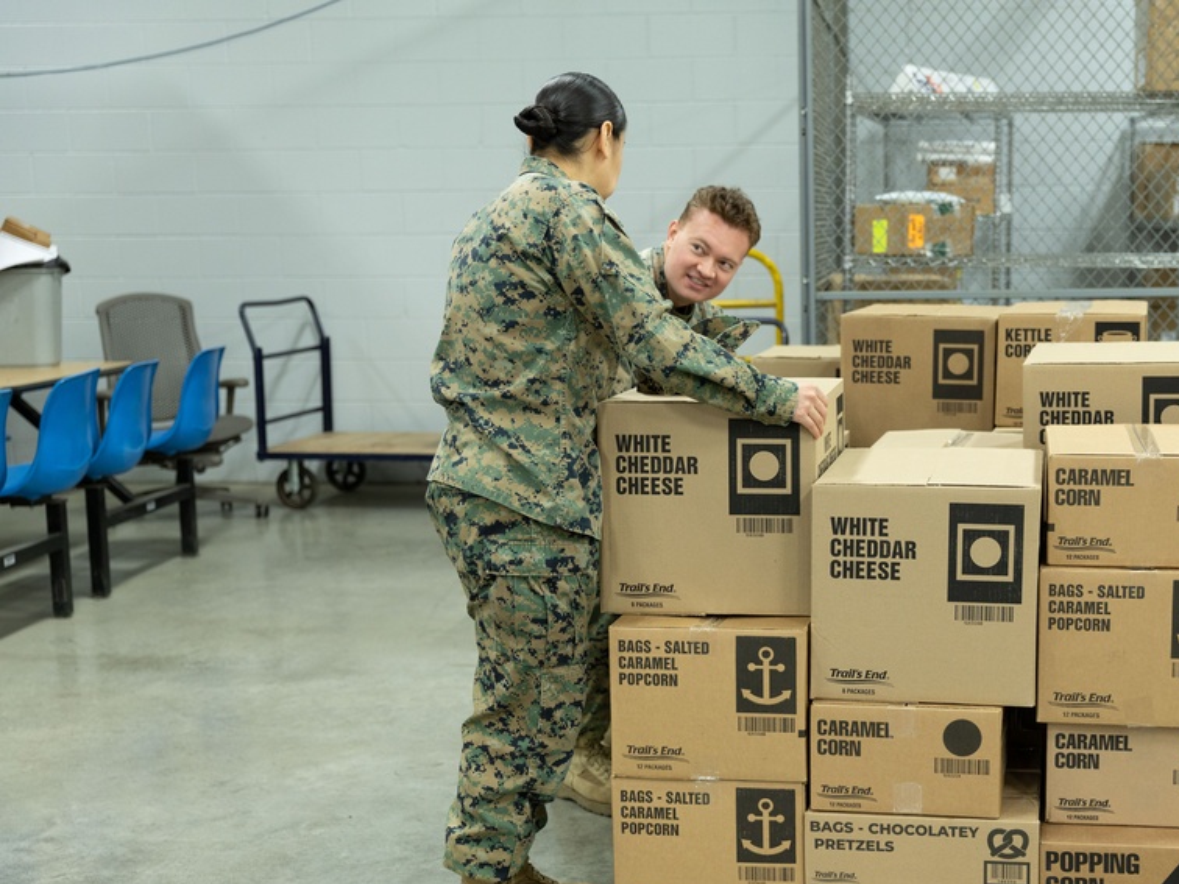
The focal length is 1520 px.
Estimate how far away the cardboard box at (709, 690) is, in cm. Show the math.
Opposite edges: (610, 700), (809, 700)
True size ≈ 34.8 cm
Apparent size = 809 − 610 = 199 px
Depth = focal length × true size / apparent size = 1520 × 34.8 / 199 = 265.8 cm
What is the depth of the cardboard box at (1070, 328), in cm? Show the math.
Opposite edges: (995, 336), (1147, 336)
True size ≈ 34.2 cm
Apparent size = 1147 − 995 = 152 px
Depth = focal length × true size / apparent size = 1520 × 34.2 / 152 = 342.0 cm
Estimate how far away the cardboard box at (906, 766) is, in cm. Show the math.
Opposite edges: (808, 755), (1005, 764)
True size ≈ 34.0 cm
Apparent size = √((1005 − 808)² + (764 − 755)²) = 197 px
Depth = focal length × true size / apparent size = 1520 × 34.0 / 197 = 262.3 cm
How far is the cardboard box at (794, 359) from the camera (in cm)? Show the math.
Opposite edges: (746, 359), (841, 359)
True size ≈ 23.0 cm
Apparent size = 841 − 746 = 95 px
Depth = focal length × true size / apparent size = 1520 × 23.0 / 95 = 368.0 cm
